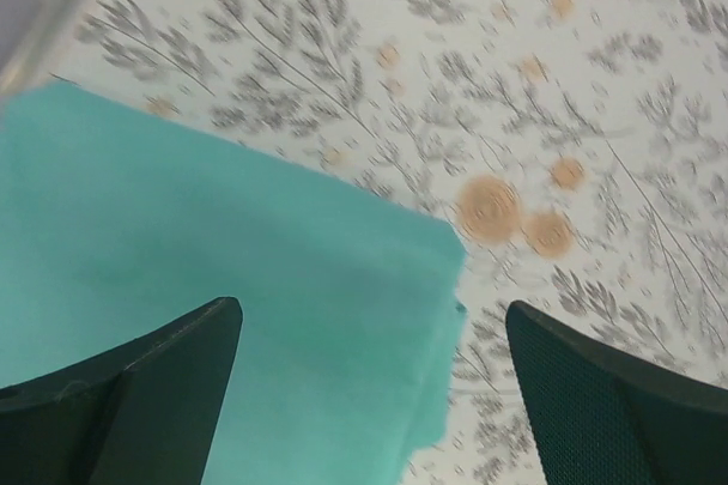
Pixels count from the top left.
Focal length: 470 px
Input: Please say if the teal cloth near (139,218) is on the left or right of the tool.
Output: left
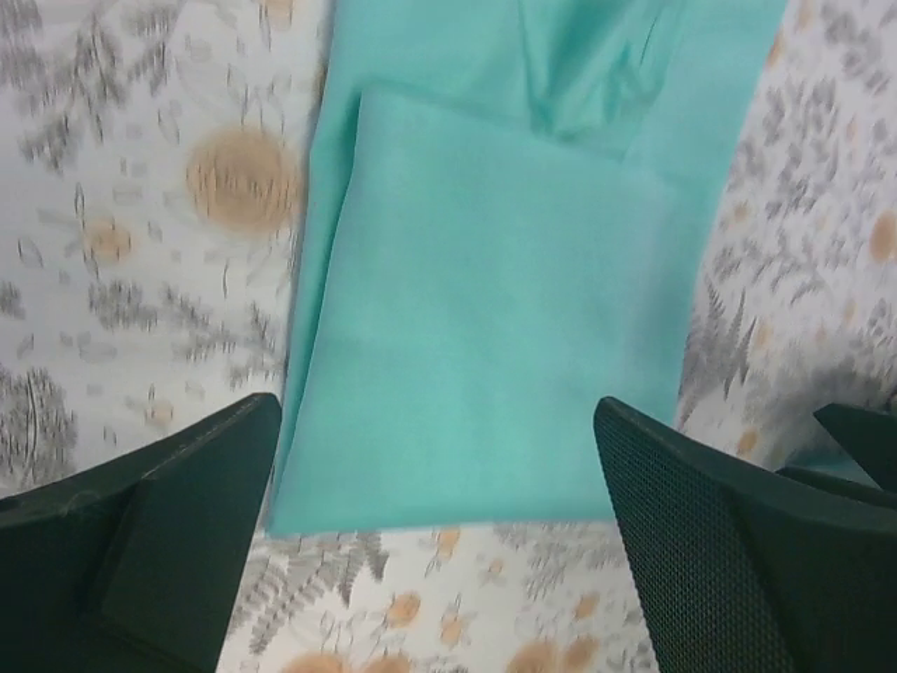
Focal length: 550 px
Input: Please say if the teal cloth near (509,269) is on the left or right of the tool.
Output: right
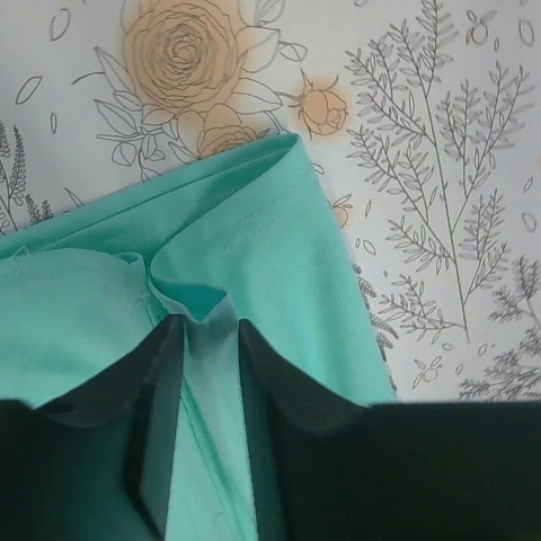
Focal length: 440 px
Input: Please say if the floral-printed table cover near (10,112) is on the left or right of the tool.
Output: left
